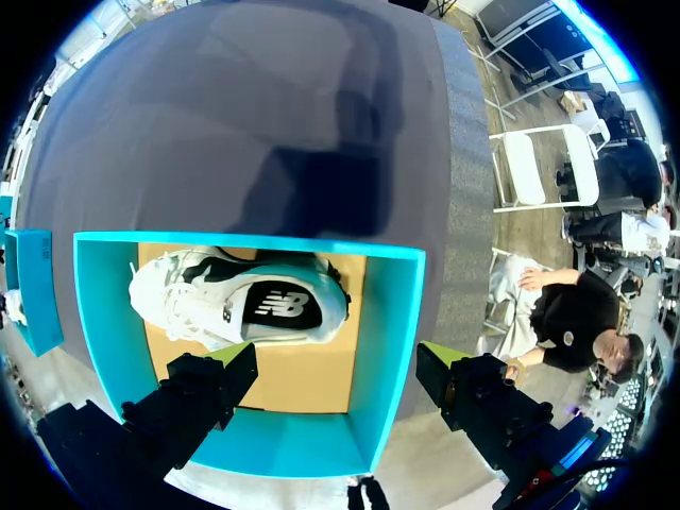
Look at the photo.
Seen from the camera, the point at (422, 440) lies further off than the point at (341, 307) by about 19 cm.
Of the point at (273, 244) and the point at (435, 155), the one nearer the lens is the point at (273, 244).
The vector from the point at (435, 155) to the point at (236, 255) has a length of 34 cm.
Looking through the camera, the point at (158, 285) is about 19 cm away.
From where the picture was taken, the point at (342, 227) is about 30 cm away.
